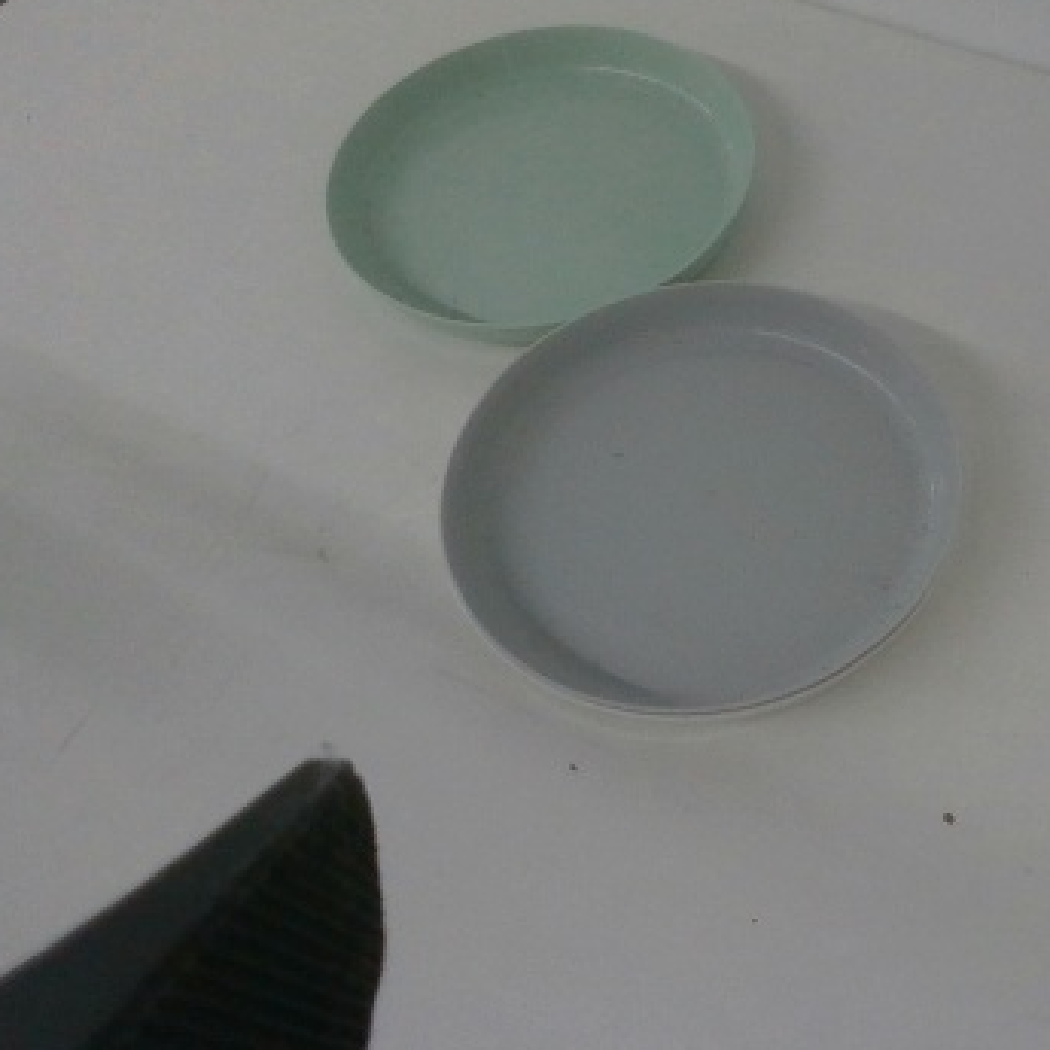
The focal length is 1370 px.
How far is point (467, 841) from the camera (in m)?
0.443
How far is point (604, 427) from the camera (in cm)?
52.8
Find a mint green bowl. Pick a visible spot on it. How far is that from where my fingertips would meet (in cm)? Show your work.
Where the fingertips would meet: at (798, 866), depth ≈ 11.9 cm
Mint green bowl: at (543, 168), depth ≈ 60.8 cm
Forward = object depth - fingertip depth = 60.8 - 11.9 = 48.9 cm
Right of the fingertips ≈ -8.5 cm
Down from the fingertips ≈ -17.8 cm
Distance = √(forward² + right² + down²) = √(48.9² + (-8.5)² + (-17.8)²) = 52.7 cm
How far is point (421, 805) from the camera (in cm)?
45.1
